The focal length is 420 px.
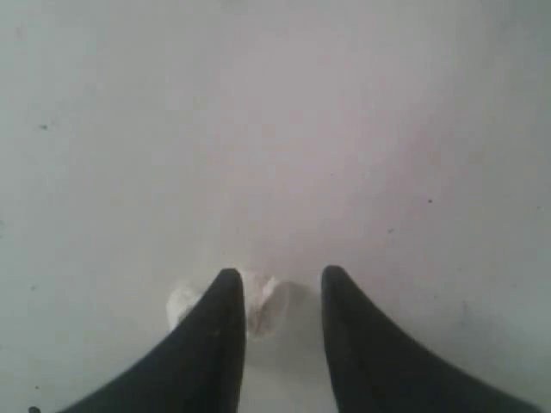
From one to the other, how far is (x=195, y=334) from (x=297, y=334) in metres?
0.069

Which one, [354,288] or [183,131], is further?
[183,131]

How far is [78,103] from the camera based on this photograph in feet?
0.432

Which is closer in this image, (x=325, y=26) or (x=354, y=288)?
(x=354, y=288)

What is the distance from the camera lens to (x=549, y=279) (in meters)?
0.144

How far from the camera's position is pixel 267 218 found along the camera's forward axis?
139 mm

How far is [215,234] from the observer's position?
139 mm

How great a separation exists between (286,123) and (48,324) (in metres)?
0.104

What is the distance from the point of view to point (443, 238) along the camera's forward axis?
5.56 inches

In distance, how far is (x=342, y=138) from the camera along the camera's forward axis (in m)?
0.135

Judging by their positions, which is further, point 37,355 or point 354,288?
point 37,355

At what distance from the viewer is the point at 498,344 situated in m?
0.148

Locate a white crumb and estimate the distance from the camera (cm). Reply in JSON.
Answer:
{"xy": [263, 303], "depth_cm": 14.1}

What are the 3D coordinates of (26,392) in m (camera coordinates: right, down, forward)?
(-0.086, 0.070, 0.148)

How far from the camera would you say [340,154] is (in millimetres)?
136

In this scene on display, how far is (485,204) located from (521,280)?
0.098 feet

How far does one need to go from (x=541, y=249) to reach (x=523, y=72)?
0.190 ft

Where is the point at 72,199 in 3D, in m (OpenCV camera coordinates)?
(-0.064, 0.003, 0.137)
